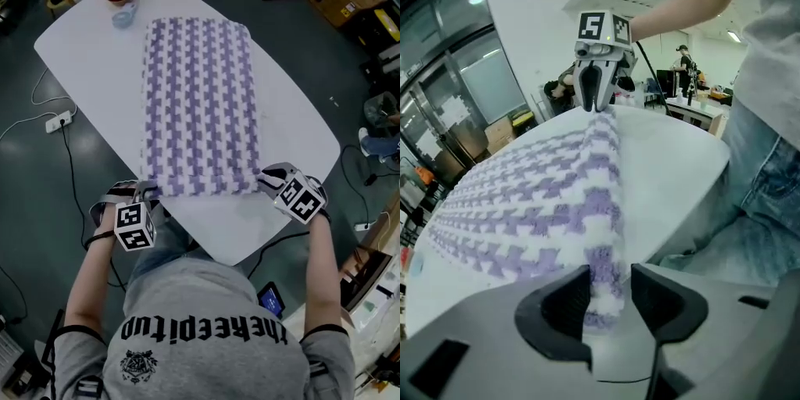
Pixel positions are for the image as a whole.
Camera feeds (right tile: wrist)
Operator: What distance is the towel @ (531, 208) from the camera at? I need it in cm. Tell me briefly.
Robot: The camera is 16.8 centimeters from the towel @ (531, 208).
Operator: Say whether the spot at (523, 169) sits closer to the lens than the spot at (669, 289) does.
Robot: No
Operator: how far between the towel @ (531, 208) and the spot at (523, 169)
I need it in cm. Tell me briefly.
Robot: approx 12.7 centimeters
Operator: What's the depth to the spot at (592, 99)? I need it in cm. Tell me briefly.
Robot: It's roughly 23.6 centimeters from the lens.
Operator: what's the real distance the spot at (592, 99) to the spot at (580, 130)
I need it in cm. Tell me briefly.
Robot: I'd say 8.6 centimeters.
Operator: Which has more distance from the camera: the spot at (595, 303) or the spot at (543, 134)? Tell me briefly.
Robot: It would be the spot at (543, 134).
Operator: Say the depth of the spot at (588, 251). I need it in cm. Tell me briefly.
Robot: About 11.8 centimeters.
